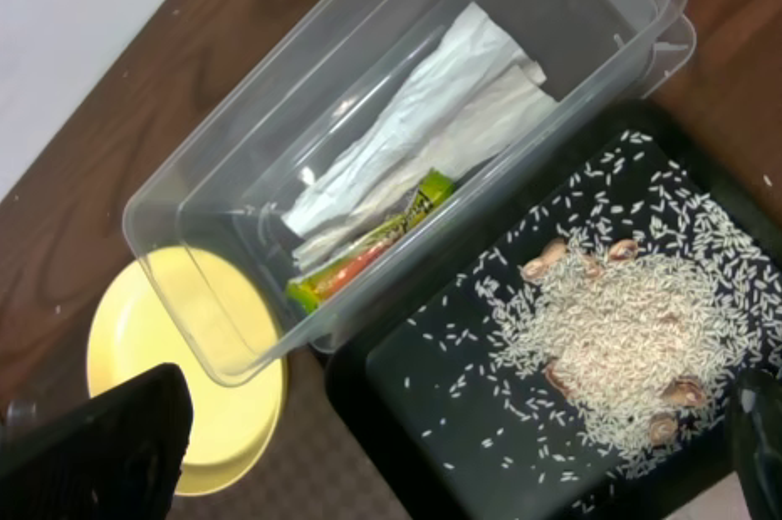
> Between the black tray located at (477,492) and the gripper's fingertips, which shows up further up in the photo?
The gripper's fingertips
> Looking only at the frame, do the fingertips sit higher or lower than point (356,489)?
Higher
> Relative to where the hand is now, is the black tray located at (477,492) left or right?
Right
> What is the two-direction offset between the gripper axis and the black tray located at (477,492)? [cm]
Right by 1.6 centimeters, down by 24.2 centimeters
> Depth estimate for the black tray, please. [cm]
About 35.6 centimeters
